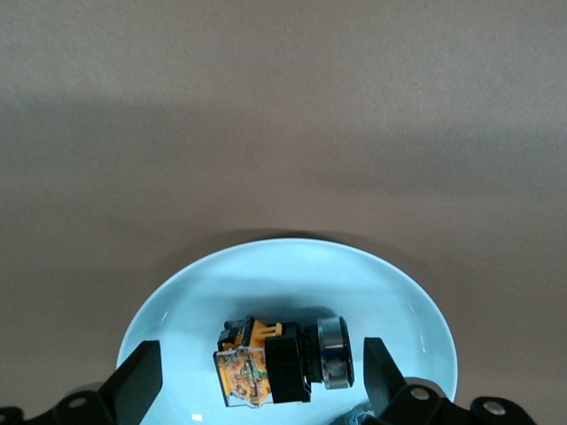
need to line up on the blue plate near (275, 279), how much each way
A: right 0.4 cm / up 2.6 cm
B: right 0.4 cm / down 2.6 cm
A
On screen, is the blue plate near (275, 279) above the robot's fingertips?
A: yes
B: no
A
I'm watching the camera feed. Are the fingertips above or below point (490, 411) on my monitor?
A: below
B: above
B
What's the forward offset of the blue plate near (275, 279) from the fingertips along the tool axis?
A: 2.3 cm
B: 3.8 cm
A
